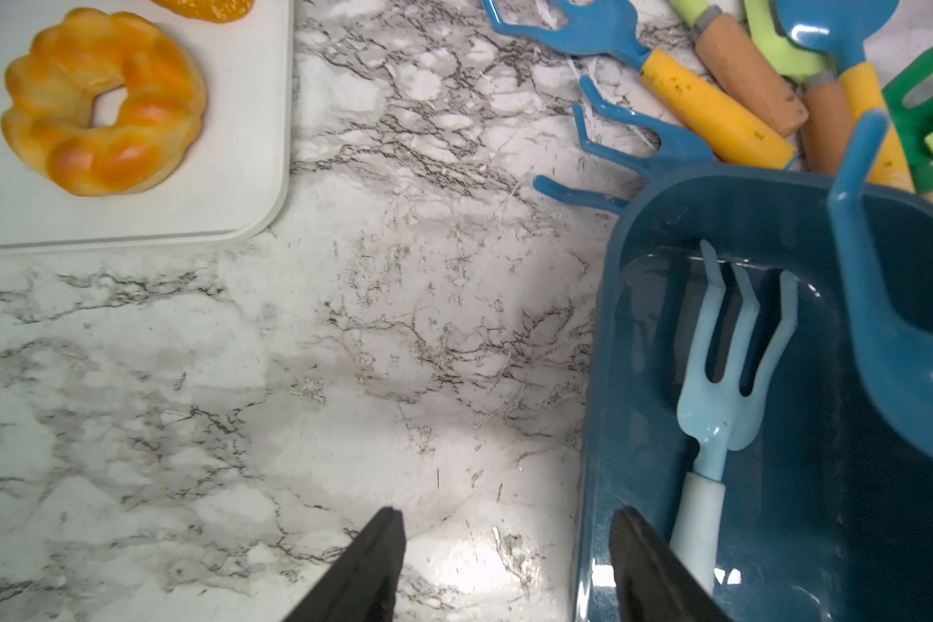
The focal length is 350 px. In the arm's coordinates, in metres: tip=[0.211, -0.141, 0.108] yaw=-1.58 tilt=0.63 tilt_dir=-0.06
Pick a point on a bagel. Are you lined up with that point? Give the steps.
Bagel: pixel (97, 54)
Going straight down, the gripper lands at: (494, 451)
Gap right in the image ≈ -0.227 m
Gap up in the image ≈ 0.208 m
Image right, in the arm's axes = (cos(yaw), sin(yaw)) = (cos(-1.58), sin(-1.58)) = (-0.009, -1.000)
Image up, in the arm's axes = (-sin(yaw), cos(yaw)) = (1.000, -0.009)
Move = gap right × image right + gap up × image up = -0.227 × (-0.009, -1.000) + 0.208 × (1.000, -0.009) = (0.210, 0.225) m
New position = tip + move = (0.211, -0.141) + (0.210, 0.225) = (0.421, 0.084) m
Distance to move = √(0.210² + 0.225²) = 0.308 m
Lined up (within 0.02 m)? 0.308 ≥ 0.02, so no
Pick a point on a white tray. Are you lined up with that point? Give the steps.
White tray: pixel (220, 199)
Going straight down, the gripper lands at: (494, 451)
Gap right in the image ≈ -0.166 m
Gap up in the image ≈ 0.137 m
Image right, in the arm's axes = (cos(yaw), sin(yaw)) = (cos(-1.58), sin(-1.58)) = (-0.009, -1.000)
Image up, in the arm's axes = (-sin(yaw), cos(yaw)) = (1.000, -0.009)
Move = gap right × image right + gap up × image up = -0.166 × (-0.009, -1.000) + 0.137 × (1.000, -0.009) = (0.138, 0.165) m
New position = tip + move = (0.211, -0.141) + (0.138, 0.165) = (0.349, 0.024) m
Distance to move = √(0.138² + 0.165²) = 0.215 m
Lined up (within 0.02 m)? 0.215 ≥ 0.02, so no
